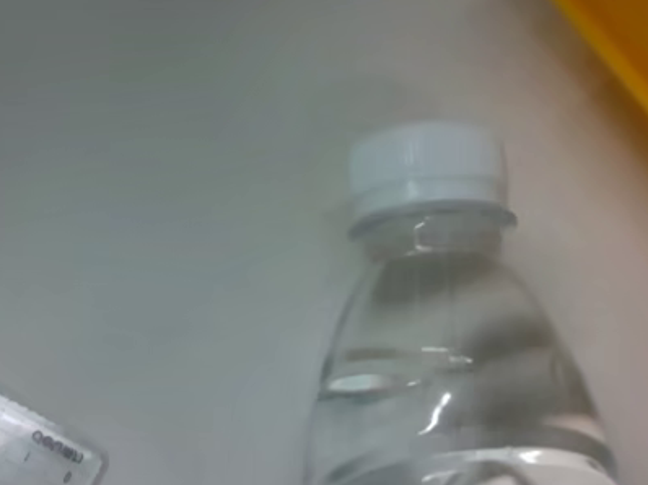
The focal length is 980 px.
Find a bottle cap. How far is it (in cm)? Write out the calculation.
Position in the image: (435, 163)
Opposite edges: (350, 177), (505, 164)
Apparent size = √((505 − 350)² + (177 − 164)²) = 156 px
True size ≈ 3.1 cm
Distance from the camera = focal length × true size ÷ apparent size = 980 × 3.1 ÷ 156 = 19.5 cm
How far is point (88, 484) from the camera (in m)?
0.218
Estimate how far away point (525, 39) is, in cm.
24.4
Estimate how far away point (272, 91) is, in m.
0.243
